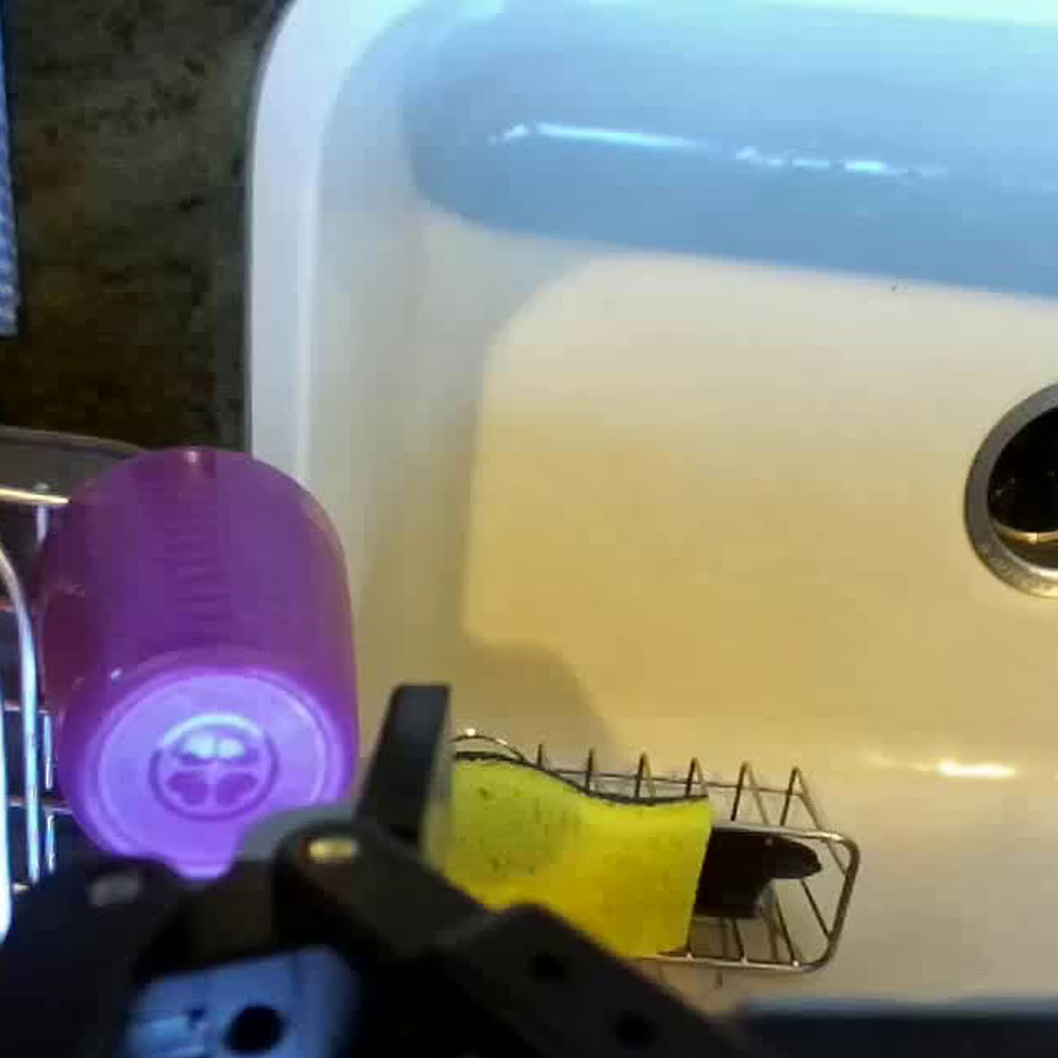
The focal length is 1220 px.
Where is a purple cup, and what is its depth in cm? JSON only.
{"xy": [196, 600], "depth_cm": 24.1}
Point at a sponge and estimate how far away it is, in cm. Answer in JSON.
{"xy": [580, 856], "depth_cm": 47.5}
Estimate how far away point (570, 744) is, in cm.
62.8
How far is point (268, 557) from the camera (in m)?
0.262
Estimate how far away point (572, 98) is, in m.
0.504
